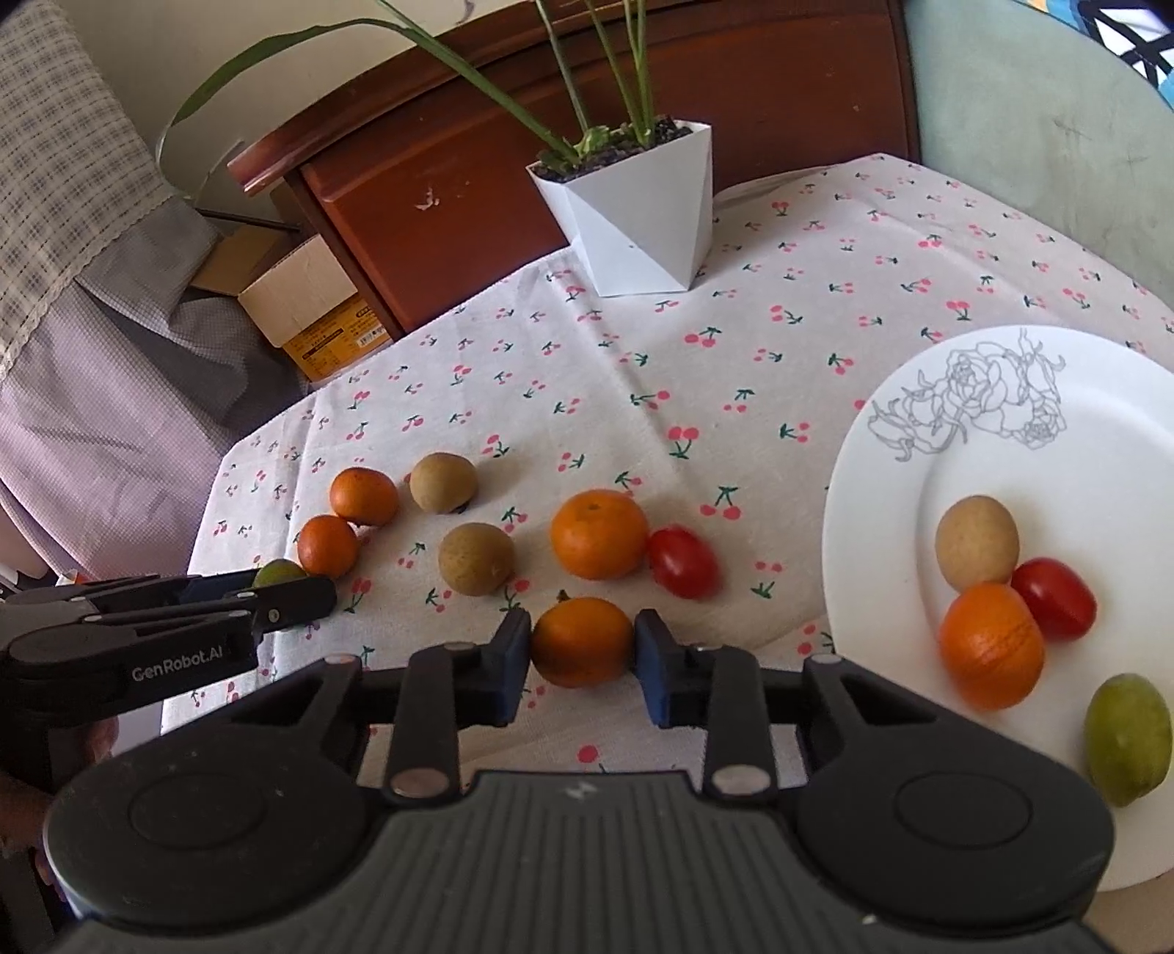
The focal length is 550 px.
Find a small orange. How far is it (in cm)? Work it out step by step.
Location: (582, 641)
Opposite edges: (581, 597), (581, 687)
Size in pixels = 687 - 597 = 90 px
Real size: about 2.3 cm
Distance from the camera = focal length * real size / size in pixels = 550 * 2.3 / 90 = 14.1 cm
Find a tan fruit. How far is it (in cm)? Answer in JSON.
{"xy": [976, 541], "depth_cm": 11.9}
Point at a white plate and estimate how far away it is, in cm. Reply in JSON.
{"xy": [1028, 397], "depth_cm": 15.4}
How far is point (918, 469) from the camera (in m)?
0.157
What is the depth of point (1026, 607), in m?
0.100
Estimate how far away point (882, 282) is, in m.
0.234
